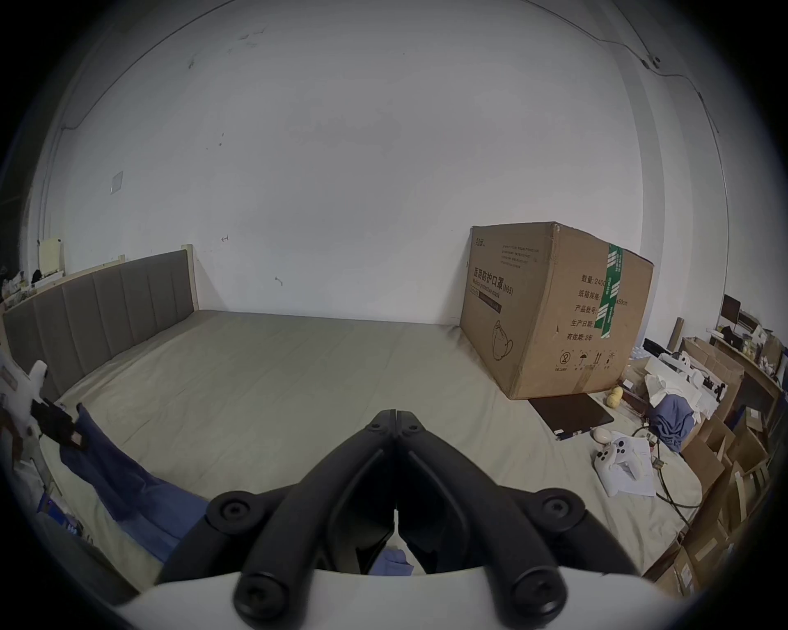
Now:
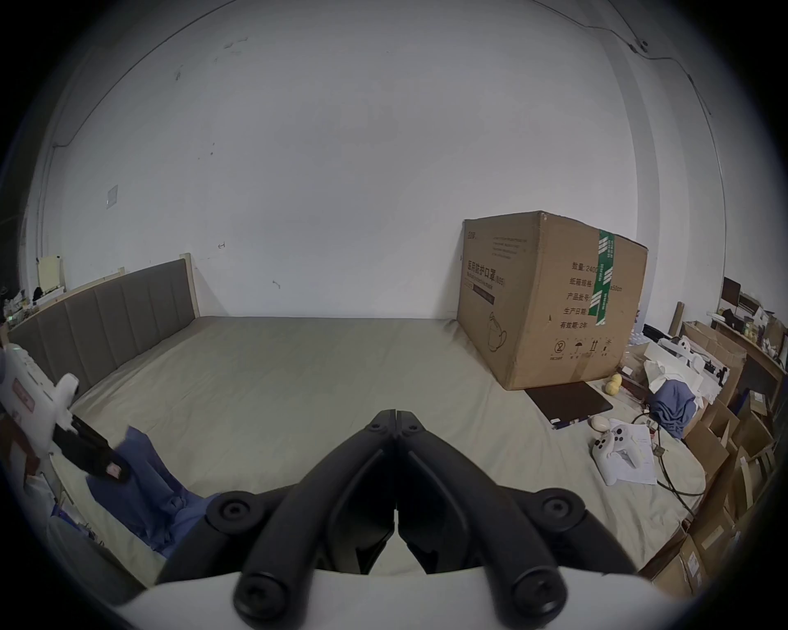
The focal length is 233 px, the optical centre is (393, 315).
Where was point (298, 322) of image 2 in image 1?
[300, 320]
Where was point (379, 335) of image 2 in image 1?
[381, 338]
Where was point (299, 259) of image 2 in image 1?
[303, 256]
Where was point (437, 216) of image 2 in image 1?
[445, 221]
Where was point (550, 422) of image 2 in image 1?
[554, 433]
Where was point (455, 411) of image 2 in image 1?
[460, 419]
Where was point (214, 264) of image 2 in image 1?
[216, 257]
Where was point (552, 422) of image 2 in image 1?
[555, 433]
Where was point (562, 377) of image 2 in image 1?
[565, 389]
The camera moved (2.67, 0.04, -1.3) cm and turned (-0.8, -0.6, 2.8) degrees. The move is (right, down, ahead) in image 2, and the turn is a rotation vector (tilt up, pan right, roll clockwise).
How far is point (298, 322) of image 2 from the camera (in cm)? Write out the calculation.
Match in image 1: (300, 320)
Lens distortion: small
With the camera's turn undone = (300, 320) rotated by (0.8, 0.6, -2.8) degrees = (303, 321)
Disparity in x = 303 - 298 = 5 px, too small to triangulate
Depth ≈ 105.1 cm
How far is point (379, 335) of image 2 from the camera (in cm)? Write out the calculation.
Match in image 1: (381, 338)
Lens distortion: small
With the camera's turn undone = (381, 338) rotated by (0.8, 0.6, -2.8) degrees = (385, 335)
Disparity in x = 385 - 379 = 6 px, too small to triangulate
Depth ≈ 94.5 cm
